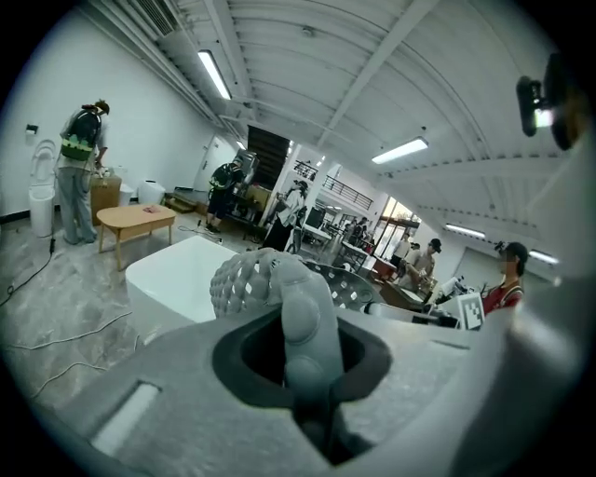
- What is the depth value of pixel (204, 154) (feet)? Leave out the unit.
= 10.9
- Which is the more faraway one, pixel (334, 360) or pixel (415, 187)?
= pixel (415, 187)
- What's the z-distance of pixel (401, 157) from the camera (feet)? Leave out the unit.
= 6.8
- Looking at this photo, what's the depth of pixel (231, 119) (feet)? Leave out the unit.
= 8.7
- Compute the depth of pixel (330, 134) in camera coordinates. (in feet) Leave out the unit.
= 8.2
